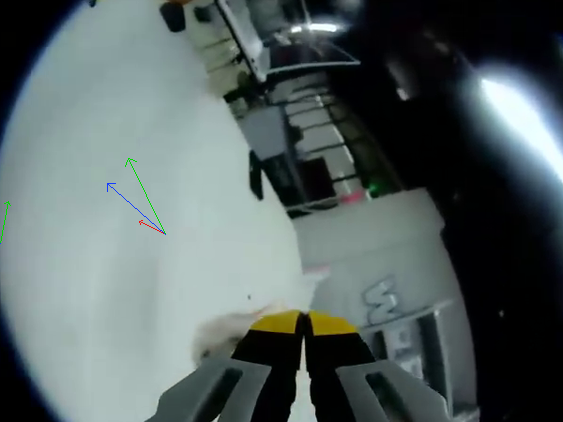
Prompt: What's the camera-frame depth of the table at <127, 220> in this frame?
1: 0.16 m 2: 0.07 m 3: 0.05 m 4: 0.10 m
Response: 1

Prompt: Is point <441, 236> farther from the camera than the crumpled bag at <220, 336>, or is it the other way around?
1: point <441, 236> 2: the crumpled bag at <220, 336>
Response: 1

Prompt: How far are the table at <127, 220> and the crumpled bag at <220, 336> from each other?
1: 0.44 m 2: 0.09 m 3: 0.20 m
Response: 3

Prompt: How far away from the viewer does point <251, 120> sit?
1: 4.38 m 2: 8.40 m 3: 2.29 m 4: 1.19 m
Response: 3

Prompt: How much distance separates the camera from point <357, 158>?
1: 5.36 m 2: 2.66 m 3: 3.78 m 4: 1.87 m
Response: 3

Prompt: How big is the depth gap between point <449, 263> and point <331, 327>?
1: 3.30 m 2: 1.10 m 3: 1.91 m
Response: 3

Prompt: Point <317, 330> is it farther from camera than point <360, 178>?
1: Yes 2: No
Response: 2

